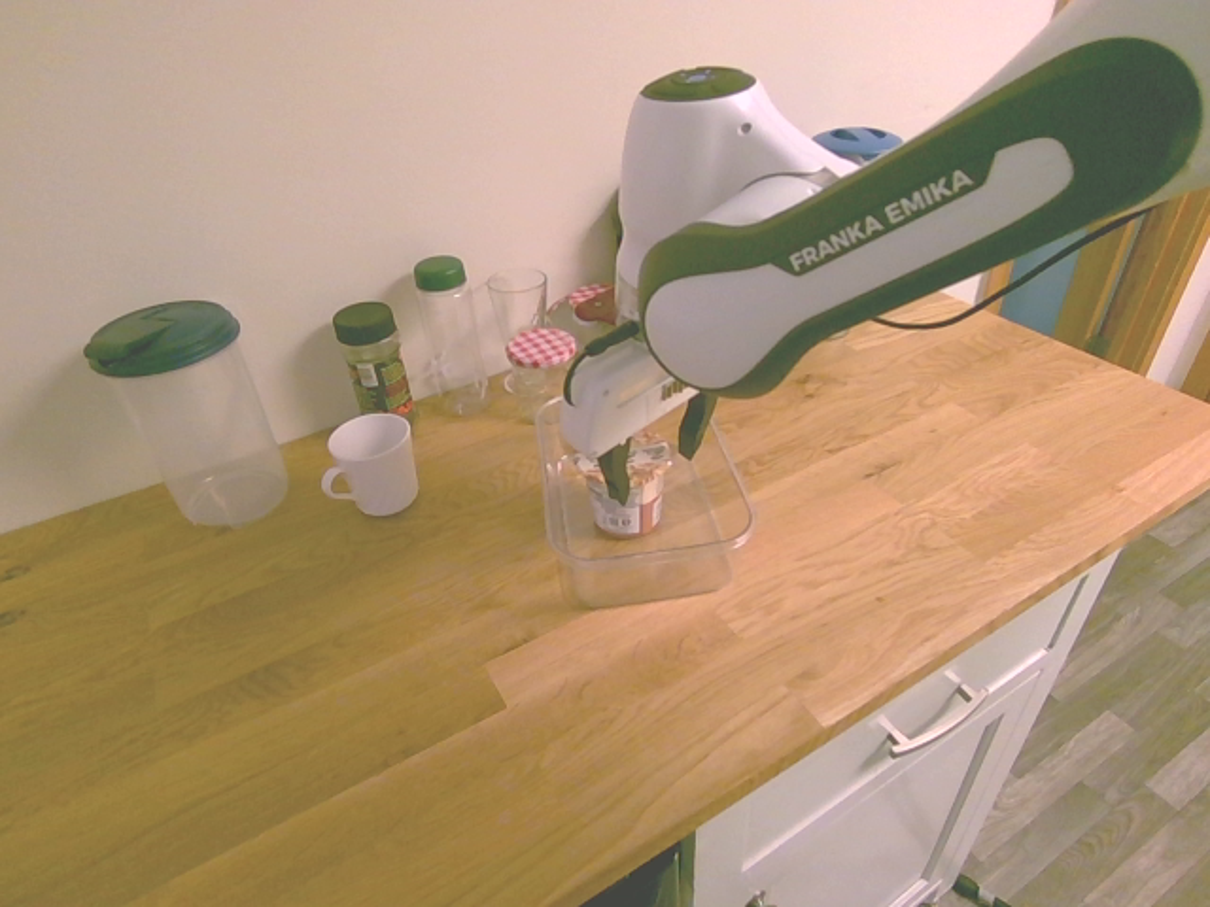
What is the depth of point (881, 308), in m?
0.34
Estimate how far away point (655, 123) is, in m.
0.44
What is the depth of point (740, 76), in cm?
44.2
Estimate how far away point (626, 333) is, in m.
0.54
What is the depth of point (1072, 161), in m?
0.28
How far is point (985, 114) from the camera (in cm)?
28.5
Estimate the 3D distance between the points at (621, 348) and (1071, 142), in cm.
31.5
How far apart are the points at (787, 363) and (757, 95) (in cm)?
17.0
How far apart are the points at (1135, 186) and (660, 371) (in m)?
0.34
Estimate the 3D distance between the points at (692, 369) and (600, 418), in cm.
15.1
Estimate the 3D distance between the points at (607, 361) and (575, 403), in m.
0.04
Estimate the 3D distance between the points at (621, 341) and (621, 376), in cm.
2.5
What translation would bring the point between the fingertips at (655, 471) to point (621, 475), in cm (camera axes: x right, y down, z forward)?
-3.3, 0.2, -6.2
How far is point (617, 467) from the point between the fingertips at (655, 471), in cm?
7.5
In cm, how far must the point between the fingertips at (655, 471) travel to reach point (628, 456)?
8.0
